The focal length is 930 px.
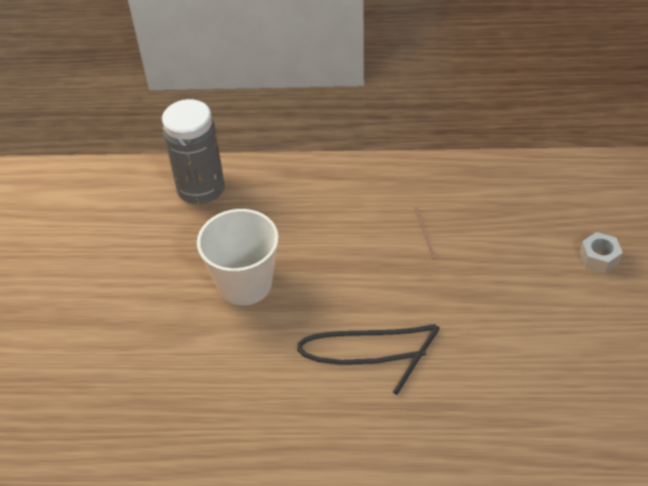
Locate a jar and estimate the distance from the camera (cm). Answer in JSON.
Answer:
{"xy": [193, 151], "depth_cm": 107.3}

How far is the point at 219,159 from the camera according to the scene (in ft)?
3.668

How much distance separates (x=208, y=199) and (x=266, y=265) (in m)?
0.180

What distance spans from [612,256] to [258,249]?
0.395 meters

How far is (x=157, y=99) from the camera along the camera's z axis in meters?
2.389

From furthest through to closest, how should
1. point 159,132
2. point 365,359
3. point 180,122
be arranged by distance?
point 159,132 → point 180,122 → point 365,359

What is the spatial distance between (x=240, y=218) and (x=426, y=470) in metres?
0.340

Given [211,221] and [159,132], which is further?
[159,132]

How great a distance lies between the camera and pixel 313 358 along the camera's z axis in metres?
0.988

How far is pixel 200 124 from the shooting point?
105.6 centimetres

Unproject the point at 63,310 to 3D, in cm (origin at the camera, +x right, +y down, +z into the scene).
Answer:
(-29.7, 7.7, 104.8)

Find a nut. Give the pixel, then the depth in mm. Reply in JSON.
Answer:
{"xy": [604, 246], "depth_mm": 1068}

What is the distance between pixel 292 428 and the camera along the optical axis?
3.084ft

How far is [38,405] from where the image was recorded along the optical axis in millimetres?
968

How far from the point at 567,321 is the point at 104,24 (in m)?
1.957

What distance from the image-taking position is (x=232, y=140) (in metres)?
2.278

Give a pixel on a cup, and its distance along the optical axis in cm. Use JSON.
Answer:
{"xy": [239, 249], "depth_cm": 106.5}

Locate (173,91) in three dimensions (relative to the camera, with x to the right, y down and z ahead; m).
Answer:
(-0.393, -0.396, 2.409)

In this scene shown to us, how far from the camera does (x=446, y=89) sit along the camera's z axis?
2.368 meters

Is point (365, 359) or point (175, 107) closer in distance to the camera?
point (365, 359)
